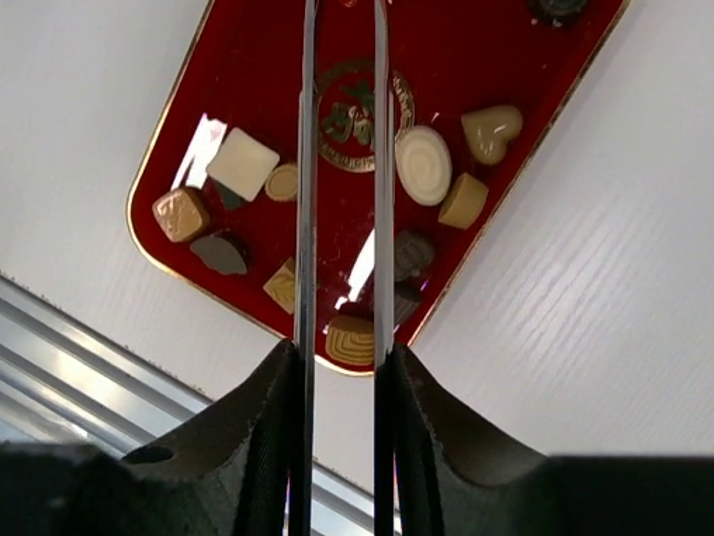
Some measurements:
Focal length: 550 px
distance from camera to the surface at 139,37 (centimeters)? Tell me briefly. 28.9 cm, roughly.
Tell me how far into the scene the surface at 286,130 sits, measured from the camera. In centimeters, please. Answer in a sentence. The depth is 28.5 cm.
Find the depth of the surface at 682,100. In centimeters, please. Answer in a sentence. The depth is 25.6 cm.
